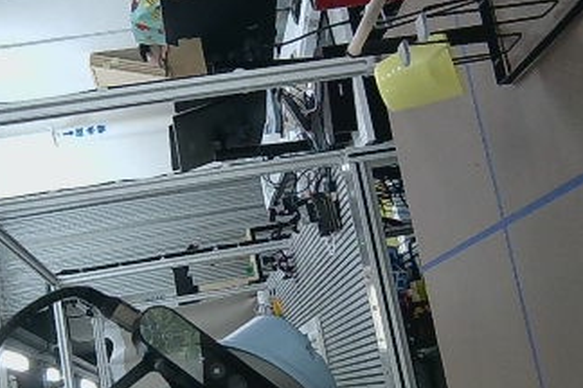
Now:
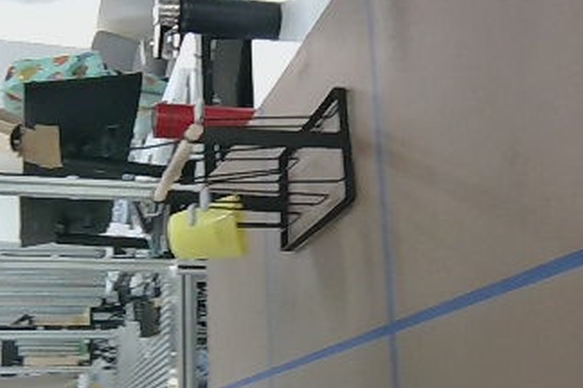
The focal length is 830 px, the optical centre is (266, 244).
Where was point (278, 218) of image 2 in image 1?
[486, 48]
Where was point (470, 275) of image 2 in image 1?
out of view
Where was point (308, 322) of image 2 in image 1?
[549, 153]
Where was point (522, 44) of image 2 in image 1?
out of view
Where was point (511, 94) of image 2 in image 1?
out of view
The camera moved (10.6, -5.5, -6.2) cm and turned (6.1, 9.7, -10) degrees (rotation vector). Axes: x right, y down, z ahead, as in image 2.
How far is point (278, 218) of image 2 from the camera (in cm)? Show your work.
In image 1: (486, 48)
Lens distortion: small
With the camera's turn undone = (486, 48) rotated by (-6.1, -9.7, 10) degrees = (360, 171)
Disparity in x = 360 - 278 = 82 px
Pixels from centre = 360 - 266 = 94 px
Depth = (focal length × move right - pixels from centre × move ahead) / disparity = (830 × 10.6 - 94 × (-6.2)) / 82 = (8798 - (-582.8)) / 82 = 9380.8 / 82 = 114.4 cm
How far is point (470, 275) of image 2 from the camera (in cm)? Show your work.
In image 1: out of view, so can't triangulate
Depth by eye ≈ 65.3 cm
